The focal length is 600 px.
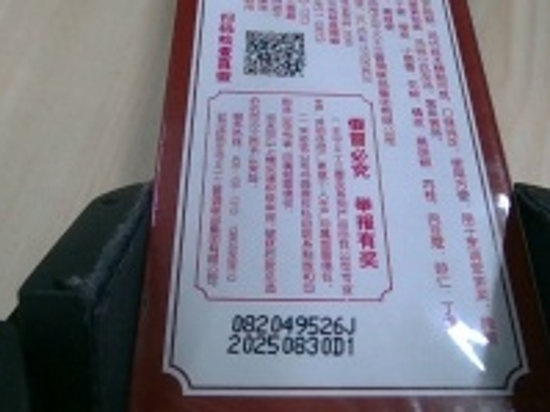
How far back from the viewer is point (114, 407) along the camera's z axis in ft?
0.221

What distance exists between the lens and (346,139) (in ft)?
0.286

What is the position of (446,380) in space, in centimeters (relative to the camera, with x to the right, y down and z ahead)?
(2.0, 2.1, 7.1)

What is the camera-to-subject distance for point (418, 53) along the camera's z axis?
0.096 metres

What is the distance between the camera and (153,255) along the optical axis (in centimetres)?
7.7

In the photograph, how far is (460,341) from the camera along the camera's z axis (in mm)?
73

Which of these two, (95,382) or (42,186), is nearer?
(95,382)

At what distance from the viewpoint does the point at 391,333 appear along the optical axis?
7.3 cm

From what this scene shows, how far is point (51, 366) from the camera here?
0.063m

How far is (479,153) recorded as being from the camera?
87mm

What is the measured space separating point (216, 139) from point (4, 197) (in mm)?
69

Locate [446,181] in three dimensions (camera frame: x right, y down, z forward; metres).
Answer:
(0.024, -0.004, 0.084)

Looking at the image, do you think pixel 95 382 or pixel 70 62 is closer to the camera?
pixel 95 382

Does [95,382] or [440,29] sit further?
[440,29]

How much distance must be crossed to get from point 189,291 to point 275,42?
0.044m

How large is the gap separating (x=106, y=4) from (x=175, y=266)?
10.6 centimetres

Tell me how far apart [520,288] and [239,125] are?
45 mm

